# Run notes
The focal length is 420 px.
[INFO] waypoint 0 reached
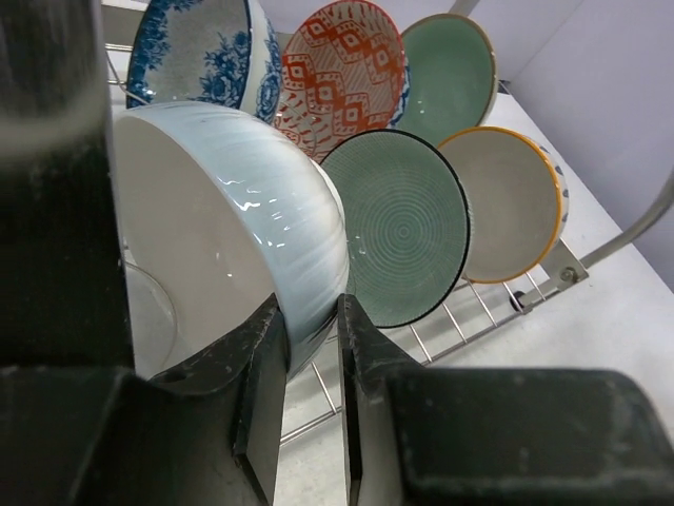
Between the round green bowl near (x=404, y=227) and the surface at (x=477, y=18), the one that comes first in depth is the round green bowl near (x=404, y=227).
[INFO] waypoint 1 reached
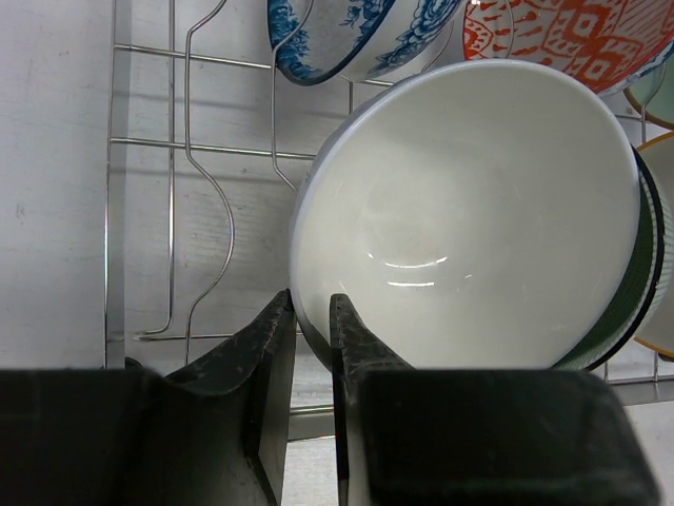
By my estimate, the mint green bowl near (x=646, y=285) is 148 millimetres from the camera.
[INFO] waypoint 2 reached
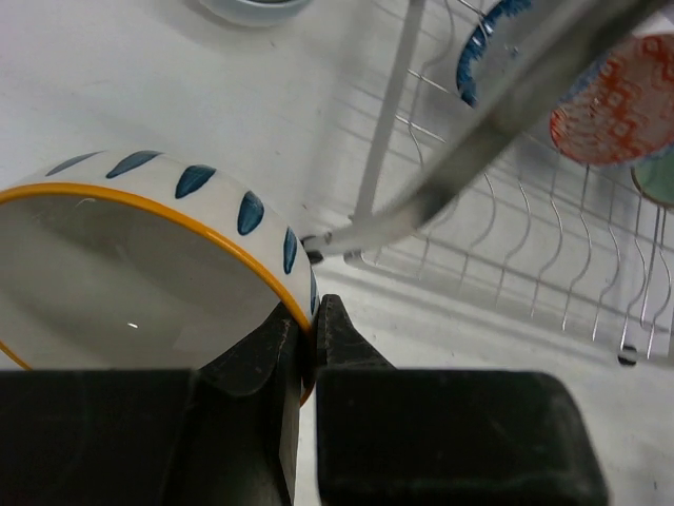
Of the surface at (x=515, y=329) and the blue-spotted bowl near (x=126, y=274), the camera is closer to the blue-spotted bowl near (x=126, y=274).
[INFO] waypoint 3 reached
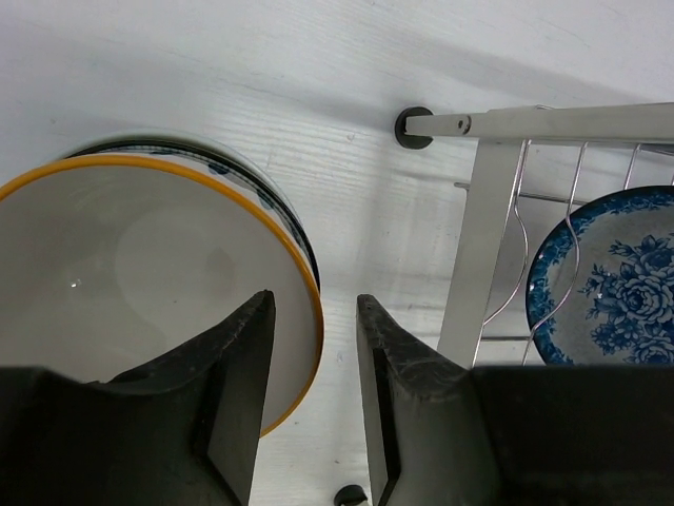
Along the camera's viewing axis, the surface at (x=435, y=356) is 88 millimetres out.
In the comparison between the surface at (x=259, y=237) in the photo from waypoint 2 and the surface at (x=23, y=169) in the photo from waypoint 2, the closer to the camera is the surface at (x=259, y=237) in the photo from waypoint 2.
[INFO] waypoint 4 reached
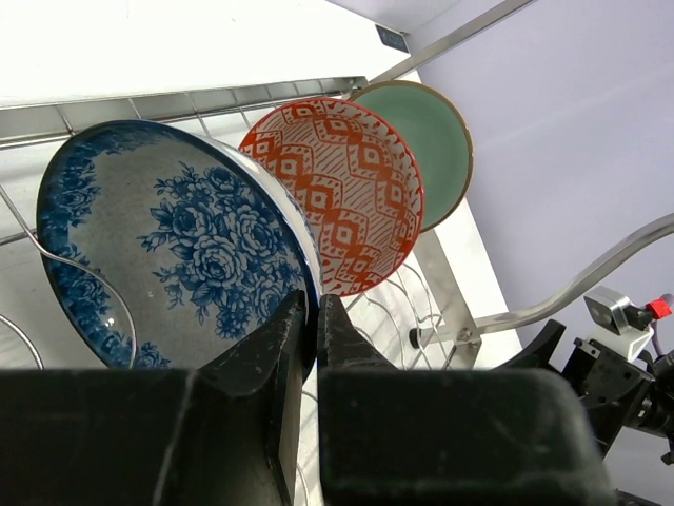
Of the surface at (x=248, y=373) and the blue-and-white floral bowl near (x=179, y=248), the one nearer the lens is the surface at (x=248, y=373).
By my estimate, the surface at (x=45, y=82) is 228 millimetres from the camera.
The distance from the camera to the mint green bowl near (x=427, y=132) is 311 millimetres.
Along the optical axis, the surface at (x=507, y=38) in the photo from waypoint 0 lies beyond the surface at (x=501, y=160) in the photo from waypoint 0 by 402 millimetres.
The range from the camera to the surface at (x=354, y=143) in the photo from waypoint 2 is 353 millimetres.
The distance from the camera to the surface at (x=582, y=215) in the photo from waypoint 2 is 441 millimetres.
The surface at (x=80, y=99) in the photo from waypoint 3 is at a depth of 185 millimetres.
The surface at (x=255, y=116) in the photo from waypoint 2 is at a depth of 325 millimetres.
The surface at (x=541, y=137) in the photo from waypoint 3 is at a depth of 137 millimetres.
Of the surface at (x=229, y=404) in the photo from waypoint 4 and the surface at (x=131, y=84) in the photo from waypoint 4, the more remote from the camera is the surface at (x=131, y=84) in the photo from waypoint 4.
